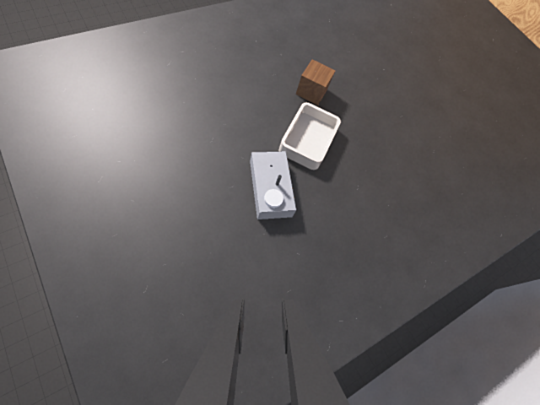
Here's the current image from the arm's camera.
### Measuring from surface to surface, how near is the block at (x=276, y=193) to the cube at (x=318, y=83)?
About 0.14m.

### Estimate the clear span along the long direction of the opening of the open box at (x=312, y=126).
About 0.09m.

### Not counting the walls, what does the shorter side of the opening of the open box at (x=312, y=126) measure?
About 0.06m.

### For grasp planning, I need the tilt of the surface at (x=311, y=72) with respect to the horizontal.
About 0 degrees.

